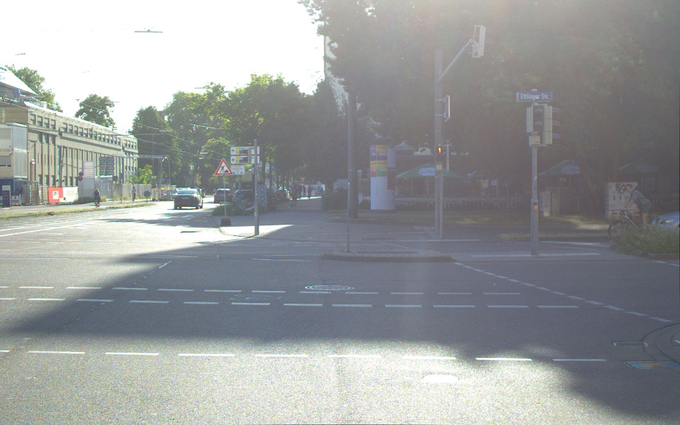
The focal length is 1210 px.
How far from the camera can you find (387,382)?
9980 millimetres

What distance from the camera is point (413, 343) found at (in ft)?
41.7

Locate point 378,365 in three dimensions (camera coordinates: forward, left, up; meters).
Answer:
(11.04, -0.37, -1.42)

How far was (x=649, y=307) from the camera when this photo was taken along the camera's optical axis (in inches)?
649

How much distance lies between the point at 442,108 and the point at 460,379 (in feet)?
116

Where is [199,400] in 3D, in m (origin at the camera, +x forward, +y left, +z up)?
(8.97, 1.02, -1.41)

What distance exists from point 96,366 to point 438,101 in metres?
36.8

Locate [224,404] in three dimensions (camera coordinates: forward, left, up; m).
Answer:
(8.80, 0.82, -1.42)

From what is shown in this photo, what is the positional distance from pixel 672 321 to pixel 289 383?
6.78 meters

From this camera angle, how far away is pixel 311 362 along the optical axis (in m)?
11.0

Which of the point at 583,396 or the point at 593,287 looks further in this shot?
the point at 593,287

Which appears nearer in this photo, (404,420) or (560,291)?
(404,420)

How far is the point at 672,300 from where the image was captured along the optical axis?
17.4m

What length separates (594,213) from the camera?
4874 cm

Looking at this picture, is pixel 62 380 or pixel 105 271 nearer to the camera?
pixel 62 380

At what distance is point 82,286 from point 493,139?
1192 inches

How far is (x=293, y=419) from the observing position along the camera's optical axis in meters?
8.36

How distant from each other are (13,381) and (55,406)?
4.14ft

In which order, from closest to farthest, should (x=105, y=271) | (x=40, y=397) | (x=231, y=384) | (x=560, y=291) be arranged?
1. (x=40, y=397)
2. (x=231, y=384)
3. (x=560, y=291)
4. (x=105, y=271)

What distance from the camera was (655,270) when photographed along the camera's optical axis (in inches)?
878

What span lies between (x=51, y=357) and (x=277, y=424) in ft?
12.3

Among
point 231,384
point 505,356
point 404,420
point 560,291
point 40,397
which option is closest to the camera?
point 404,420

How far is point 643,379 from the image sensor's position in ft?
34.5
